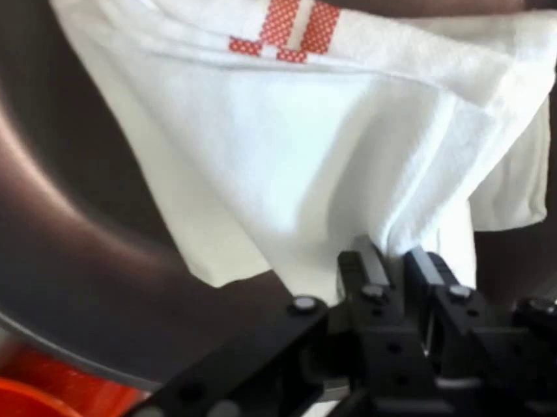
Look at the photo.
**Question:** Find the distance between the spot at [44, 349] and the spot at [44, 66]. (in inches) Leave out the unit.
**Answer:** 5.0

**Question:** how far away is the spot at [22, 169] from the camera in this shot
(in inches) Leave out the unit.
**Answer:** 9.2

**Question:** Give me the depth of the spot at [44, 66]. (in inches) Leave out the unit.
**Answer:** 8.6

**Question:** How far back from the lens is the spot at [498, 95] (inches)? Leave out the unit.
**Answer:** 5.8

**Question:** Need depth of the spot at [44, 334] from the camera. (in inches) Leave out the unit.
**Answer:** 8.7

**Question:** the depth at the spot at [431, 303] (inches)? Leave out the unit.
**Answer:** 5.3

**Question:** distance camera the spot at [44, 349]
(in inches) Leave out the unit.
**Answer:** 8.7

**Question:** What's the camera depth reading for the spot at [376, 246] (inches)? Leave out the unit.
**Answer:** 6.2

